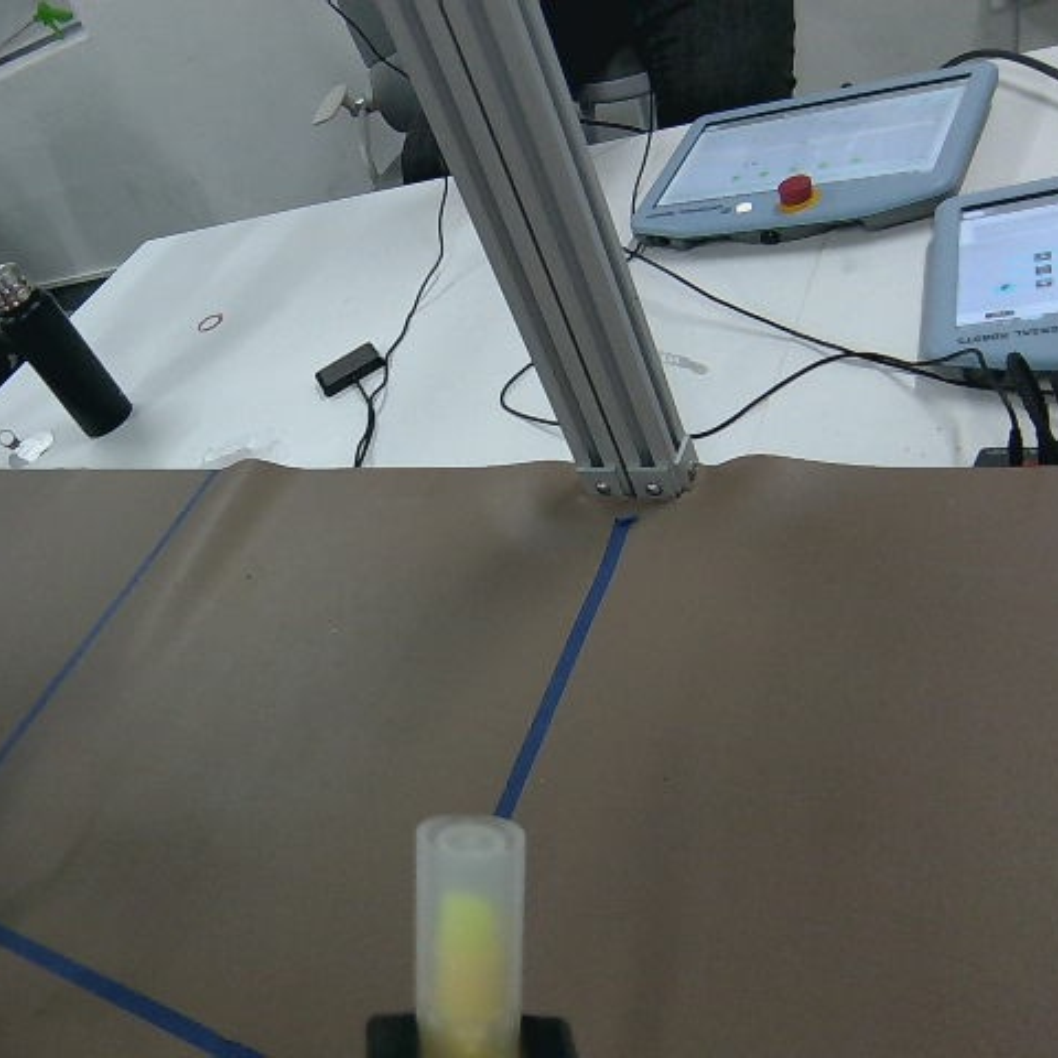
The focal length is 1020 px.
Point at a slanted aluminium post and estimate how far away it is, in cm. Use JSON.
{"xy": [477, 56], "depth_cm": 46.1}
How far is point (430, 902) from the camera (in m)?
0.156
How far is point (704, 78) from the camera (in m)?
1.239
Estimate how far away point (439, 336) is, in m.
1.104
